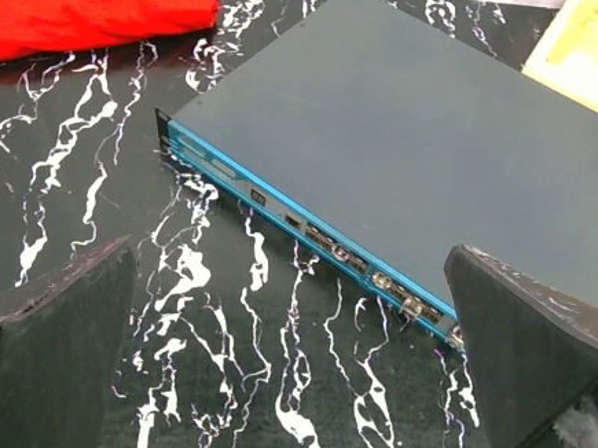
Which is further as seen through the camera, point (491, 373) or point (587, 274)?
point (587, 274)

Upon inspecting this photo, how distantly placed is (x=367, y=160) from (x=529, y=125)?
0.559 feet

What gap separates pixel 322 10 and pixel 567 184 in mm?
300

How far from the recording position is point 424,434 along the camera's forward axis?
0.379 meters

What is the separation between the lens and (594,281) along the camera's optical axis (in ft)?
1.348

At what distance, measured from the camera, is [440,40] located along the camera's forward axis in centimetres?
55.1

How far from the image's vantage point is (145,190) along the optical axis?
0.461 metres

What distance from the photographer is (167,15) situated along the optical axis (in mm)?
548

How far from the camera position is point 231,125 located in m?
0.454

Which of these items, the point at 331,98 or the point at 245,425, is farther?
the point at 331,98

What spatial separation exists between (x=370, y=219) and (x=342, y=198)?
0.090ft

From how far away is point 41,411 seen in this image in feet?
0.313

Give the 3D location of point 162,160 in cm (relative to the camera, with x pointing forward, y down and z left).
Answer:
(48.1, -5.8, 12.2)

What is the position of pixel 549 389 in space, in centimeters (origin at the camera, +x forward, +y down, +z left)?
(9.4, 2.9, -4.3)

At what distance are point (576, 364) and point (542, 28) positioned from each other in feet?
2.270

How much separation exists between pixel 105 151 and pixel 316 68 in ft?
0.693

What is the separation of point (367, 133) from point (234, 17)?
25.0 centimetres

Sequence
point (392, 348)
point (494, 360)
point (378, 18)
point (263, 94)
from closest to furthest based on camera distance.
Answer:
point (494, 360)
point (392, 348)
point (263, 94)
point (378, 18)

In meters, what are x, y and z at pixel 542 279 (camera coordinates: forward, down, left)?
(0.407, 0.042, -0.185)

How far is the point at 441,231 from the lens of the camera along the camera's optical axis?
0.420m

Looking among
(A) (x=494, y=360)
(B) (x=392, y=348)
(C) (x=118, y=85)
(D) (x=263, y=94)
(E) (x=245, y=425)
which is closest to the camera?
(A) (x=494, y=360)

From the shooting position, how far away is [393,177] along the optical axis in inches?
17.48

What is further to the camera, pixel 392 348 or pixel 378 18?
pixel 378 18
